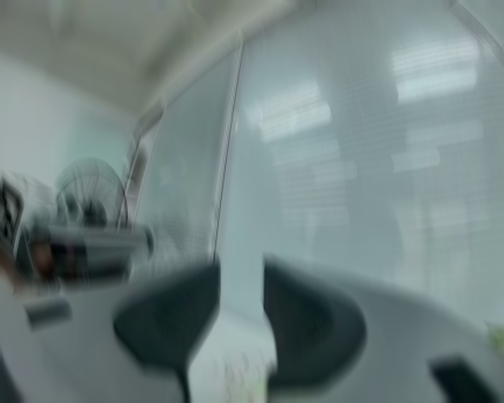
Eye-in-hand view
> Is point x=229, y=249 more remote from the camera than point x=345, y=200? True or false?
True.
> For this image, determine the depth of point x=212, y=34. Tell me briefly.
48.2 inches from the camera.
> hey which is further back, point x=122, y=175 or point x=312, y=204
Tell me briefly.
point x=122, y=175
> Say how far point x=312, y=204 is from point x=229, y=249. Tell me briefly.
Around 13.3 inches.
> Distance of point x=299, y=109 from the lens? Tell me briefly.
The depth is 22.4 inches.
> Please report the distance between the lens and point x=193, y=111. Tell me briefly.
Point x=193, y=111 sits about 40.1 inches away.
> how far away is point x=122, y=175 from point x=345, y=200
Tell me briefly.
About 89.1 inches, straight-line.
